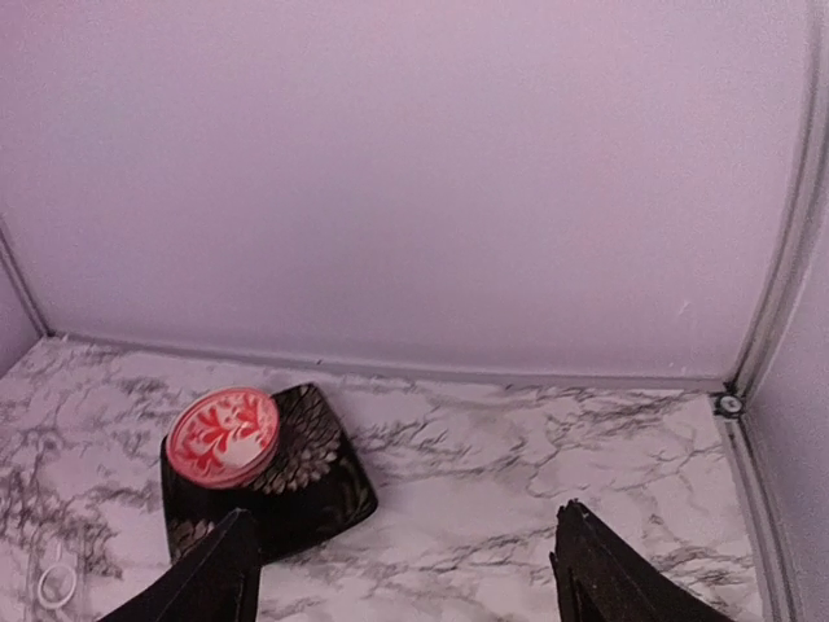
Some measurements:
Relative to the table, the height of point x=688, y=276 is 4.9 in.
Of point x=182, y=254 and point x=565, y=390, point x=182, y=254 is higher.
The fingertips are 10.1 in off the table.
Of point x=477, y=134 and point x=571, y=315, point x=571, y=315 is lower.
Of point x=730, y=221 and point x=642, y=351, point x=730, y=221 is higher.
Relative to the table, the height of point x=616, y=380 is 0.0 in.
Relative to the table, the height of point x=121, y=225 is 7.8 in.
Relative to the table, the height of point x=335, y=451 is 0.7 in.
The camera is 13.8 in above the table.
